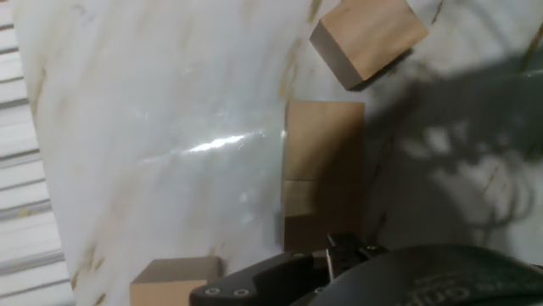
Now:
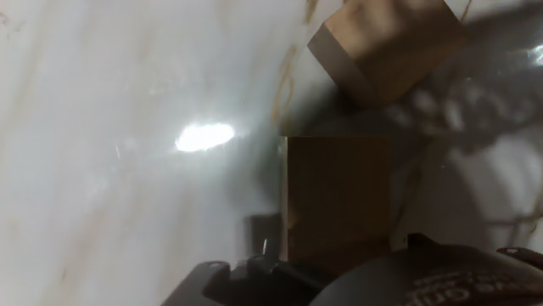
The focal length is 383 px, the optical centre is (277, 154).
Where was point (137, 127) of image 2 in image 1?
[175, 96]
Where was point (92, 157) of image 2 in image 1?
[140, 118]
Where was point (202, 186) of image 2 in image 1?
[223, 144]
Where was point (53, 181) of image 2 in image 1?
[110, 135]
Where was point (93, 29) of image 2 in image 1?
[147, 21]
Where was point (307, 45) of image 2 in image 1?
[309, 39]
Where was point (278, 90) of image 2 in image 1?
[285, 73]
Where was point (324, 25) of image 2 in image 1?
[320, 21]
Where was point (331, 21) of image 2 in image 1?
[325, 18]
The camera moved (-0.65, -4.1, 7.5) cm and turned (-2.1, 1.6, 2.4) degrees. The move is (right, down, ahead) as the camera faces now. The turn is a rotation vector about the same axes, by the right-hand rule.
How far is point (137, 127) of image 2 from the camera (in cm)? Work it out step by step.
Same point in image 1: (175, 96)
Lens distortion: small
Without the rotation = (175, 96) rotated by (2.1, -1.6, -2.4) degrees = (160, 86)
Parallax in y = 86 - 127 = -41 px
Pixels from centre = 86 - 154 = -68 px
Depth = (focal length * move down - pixels from centre * move ahead) / parallax = (383 * (-4.1) - (-68) * 7.5) / (-41) = (-1570.3 - (-510)) / (-41) = -1060.3 / (-41) = 25.9 cm
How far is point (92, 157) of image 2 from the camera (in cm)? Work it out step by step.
Same point in image 1: (140, 118)
Lens distortion: small
Without the rotation = (140, 118) rotated by (2.1, -1.6, -2.4) degrees = (126, 109)
Parallax in y = 109 - 157 = -48 px
Pixels from centre = 109 - 154 = -45 px
Depth = (focal length * move down - pixels from centre * move ahead) / parallax = (383 * (-4.1) - (-45) * 7.5) / (-48) = (-1570.3 - (-337.5)) / (-48) = -1232.8 / (-48) = 25.7 cm
